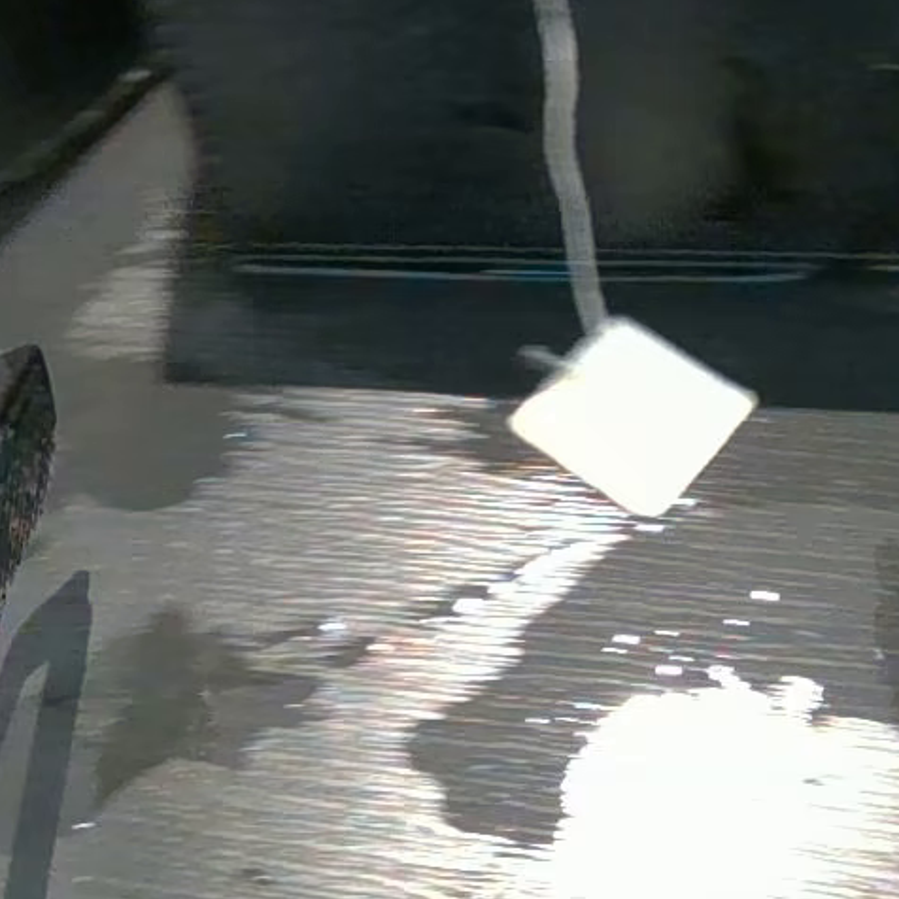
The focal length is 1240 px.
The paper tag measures 2.1 cm across.
